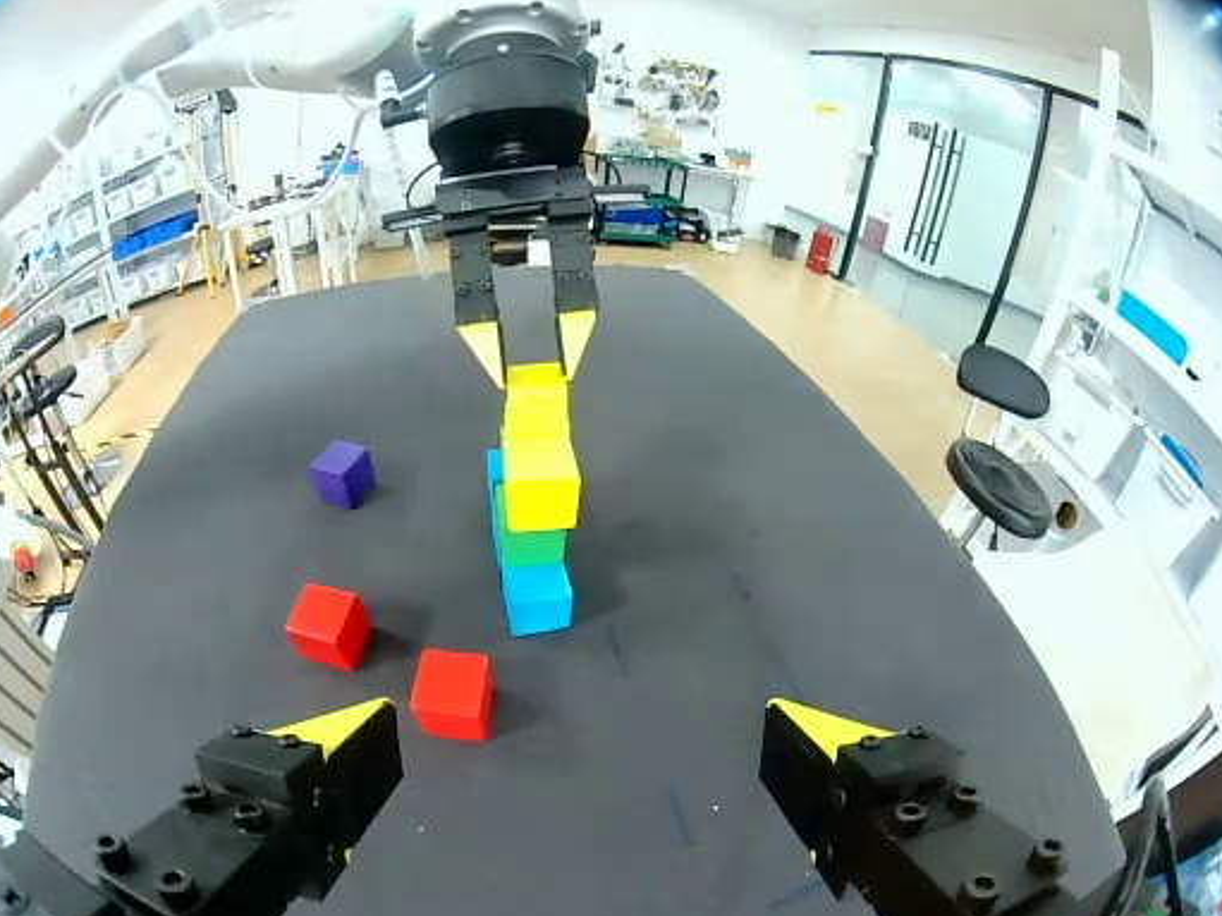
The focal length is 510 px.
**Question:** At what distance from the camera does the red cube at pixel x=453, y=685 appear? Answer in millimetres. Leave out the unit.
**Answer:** 198

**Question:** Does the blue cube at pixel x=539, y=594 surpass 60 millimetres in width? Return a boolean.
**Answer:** False

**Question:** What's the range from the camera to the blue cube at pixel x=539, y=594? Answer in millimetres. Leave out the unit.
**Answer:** 239

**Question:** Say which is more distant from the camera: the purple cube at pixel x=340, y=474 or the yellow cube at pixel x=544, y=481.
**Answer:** purple cube

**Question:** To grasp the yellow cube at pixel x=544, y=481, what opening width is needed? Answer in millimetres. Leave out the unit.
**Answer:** 31

